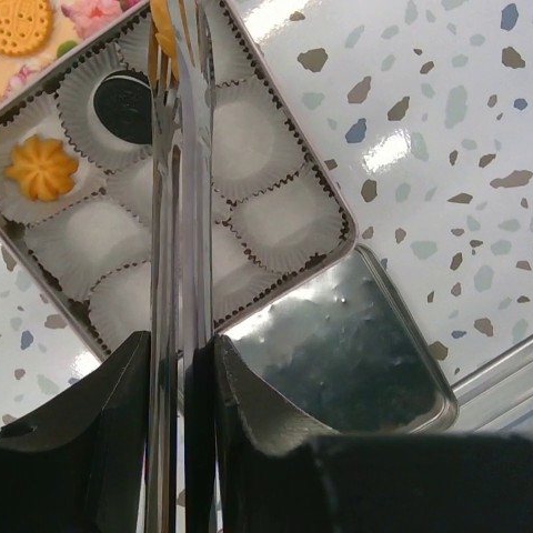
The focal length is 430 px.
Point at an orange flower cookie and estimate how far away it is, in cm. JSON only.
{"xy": [43, 167], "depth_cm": 27.5}
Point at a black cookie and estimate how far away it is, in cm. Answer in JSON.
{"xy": [119, 106], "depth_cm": 25.8}
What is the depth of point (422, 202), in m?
0.31
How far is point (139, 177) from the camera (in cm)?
27.8
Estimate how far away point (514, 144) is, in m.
0.31
